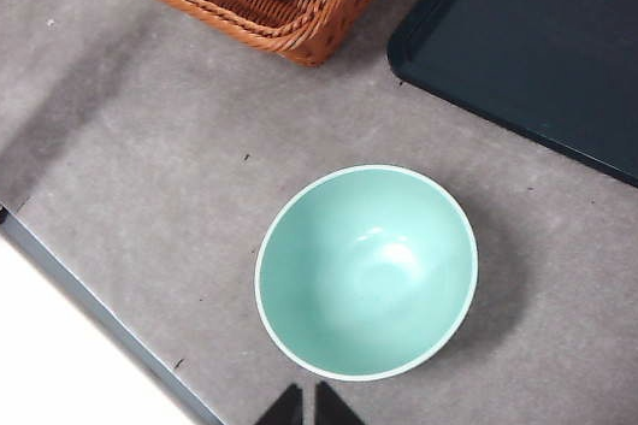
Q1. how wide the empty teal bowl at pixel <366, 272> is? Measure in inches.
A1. 4.9 inches

